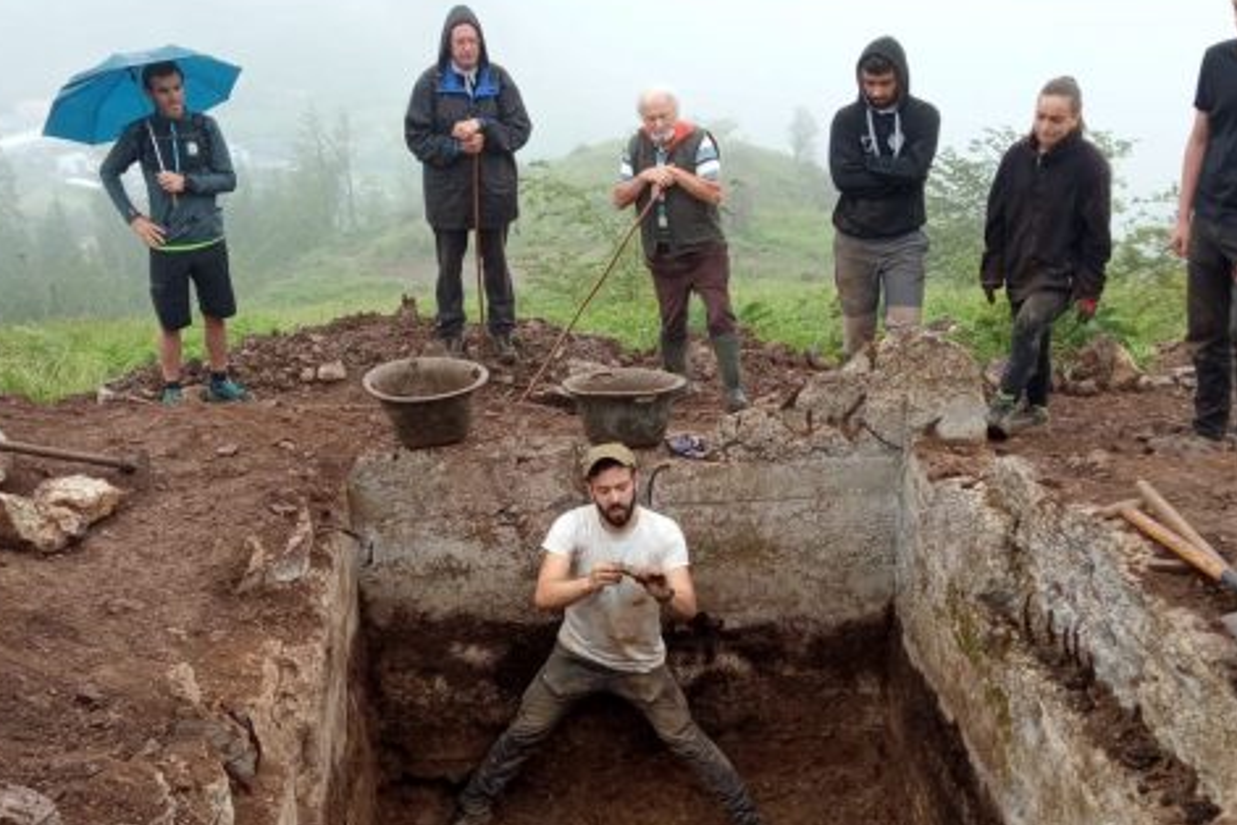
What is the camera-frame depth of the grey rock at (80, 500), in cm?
448.4
